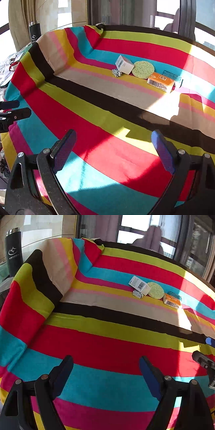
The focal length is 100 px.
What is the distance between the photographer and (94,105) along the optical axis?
22.9 cm

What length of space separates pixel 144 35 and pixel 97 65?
0.731 feet

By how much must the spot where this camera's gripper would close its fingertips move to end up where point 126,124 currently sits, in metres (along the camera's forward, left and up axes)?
(0.061, -0.027, -0.002)

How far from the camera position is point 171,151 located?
69 millimetres

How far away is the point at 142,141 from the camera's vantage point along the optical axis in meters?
0.164

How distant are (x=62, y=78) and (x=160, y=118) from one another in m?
0.329

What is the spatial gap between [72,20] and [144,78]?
1.564ft

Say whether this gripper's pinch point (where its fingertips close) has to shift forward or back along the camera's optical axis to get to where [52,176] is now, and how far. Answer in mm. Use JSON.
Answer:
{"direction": "back", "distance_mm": 82}

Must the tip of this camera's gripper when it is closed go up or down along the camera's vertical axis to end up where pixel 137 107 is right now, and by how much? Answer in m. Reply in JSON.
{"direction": "up", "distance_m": 0.029}

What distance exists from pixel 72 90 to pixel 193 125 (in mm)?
327

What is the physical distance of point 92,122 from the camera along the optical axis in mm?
198

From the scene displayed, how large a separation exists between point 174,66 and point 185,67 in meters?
0.048

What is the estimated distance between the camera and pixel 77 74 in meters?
0.342

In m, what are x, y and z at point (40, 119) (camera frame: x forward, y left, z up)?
(0.205, 0.159, -0.030)

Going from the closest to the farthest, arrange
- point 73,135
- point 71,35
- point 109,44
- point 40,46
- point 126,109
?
1. point 73,135
2. point 126,109
3. point 40,46
4. point 71,35
5. point 109,44

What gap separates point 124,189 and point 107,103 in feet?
0.584

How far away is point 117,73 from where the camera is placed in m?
0.303

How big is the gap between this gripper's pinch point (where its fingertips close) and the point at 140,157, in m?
0.068

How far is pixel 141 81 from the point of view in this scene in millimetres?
291

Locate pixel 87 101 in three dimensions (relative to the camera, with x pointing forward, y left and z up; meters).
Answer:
(0.238, 0.047, 0.013)

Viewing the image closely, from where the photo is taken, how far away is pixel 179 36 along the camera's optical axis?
0.224 meters

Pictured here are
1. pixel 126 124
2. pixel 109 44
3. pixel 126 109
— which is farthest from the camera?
pixel 109 44

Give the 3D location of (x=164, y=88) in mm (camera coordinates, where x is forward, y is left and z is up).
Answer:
(247, -157, 52)

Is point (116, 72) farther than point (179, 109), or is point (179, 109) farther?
point (116, 72)

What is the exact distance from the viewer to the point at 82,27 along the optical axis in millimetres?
338

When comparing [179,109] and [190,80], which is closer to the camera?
[179,109]

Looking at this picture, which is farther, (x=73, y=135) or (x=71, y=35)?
(x=71, y=35)
